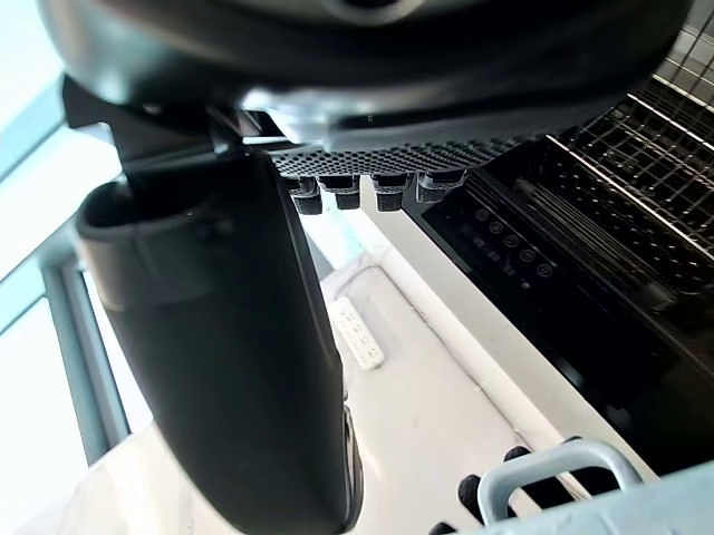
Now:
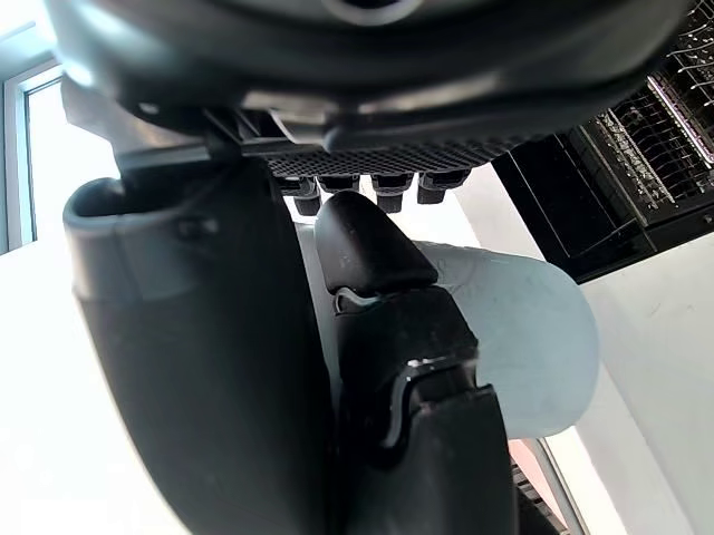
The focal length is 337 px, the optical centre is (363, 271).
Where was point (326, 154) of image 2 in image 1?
on the gripper
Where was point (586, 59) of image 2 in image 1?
on the gripper
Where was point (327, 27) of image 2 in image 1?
on the gripper
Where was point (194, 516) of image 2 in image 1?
on the gripper
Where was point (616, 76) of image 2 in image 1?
on the gripper
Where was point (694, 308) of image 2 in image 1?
out of view
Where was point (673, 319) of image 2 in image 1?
out of view
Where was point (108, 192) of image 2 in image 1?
on the gripper
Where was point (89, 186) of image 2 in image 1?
on the gripper
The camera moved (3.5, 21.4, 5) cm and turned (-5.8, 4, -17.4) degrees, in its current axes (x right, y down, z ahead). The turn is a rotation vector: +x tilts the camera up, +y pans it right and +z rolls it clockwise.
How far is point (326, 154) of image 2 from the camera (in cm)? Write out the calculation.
Match in image 1: it moves with the camera, so can't triangulate
Depth ≈ 7.3 cm
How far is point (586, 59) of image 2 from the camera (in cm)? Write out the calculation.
Match in image 1: it moves with the camera, so can't triangulate
Depth ≈ 4.6 cm
